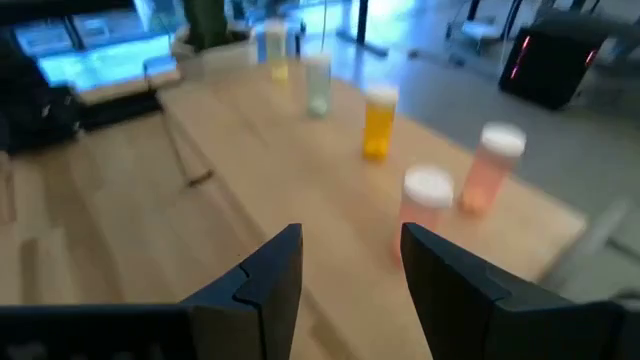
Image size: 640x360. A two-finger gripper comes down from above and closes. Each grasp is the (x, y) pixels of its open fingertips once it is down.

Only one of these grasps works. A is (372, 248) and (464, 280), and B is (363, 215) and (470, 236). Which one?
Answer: B

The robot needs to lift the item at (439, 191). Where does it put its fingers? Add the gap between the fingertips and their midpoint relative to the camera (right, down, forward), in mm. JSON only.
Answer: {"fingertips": [[378, 208], [459, 235]], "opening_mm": 48, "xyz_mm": [54, 24, 192]}

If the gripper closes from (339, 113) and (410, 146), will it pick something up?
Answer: Yes

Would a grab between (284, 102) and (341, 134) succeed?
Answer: No

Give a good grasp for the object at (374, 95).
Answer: [[349, 122], [404, 129]]

